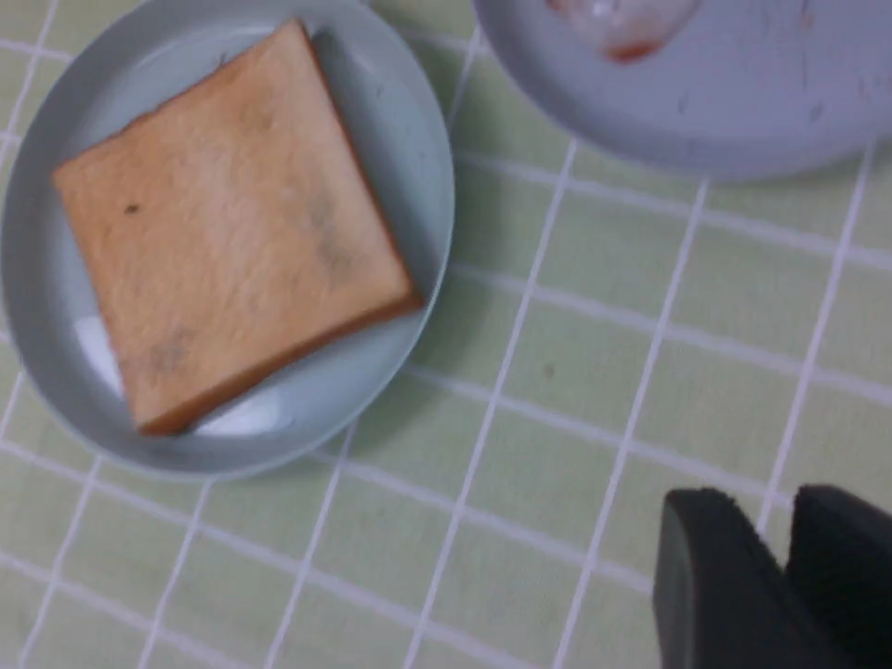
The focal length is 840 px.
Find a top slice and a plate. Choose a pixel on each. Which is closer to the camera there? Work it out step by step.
Top slice: pixel (233, 235), depth ≈ 31.6 cm
Plate: pixel (166, 45), depth ≈ 35.0 cm
Depths: 31.6 < 35.0
Closer to the camera: top slice
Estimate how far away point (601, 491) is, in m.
0.29
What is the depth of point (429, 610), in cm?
29.9
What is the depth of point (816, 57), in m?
0.29
